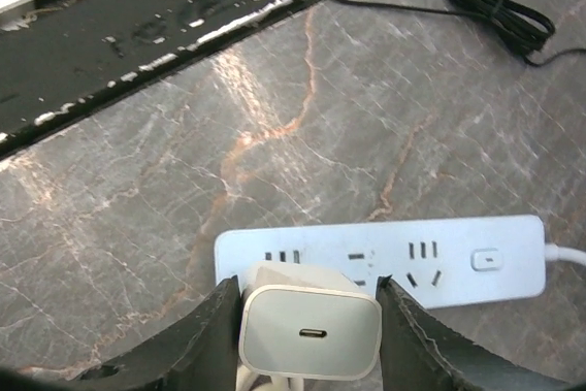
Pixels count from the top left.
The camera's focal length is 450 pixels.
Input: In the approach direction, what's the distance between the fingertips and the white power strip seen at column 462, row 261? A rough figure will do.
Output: 5 cm along the approach axis.
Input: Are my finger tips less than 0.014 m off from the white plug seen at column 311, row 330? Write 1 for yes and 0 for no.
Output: 0
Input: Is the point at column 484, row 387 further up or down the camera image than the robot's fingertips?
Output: In the camera image, the point at column 484, row 387 appears further down.
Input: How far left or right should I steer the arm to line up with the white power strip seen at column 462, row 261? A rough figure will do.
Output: Roughly 8 cm right.
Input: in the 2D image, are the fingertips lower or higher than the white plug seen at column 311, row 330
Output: In the 2D image, the fingertips appear higher than the white plug seen at column 311, row 330.
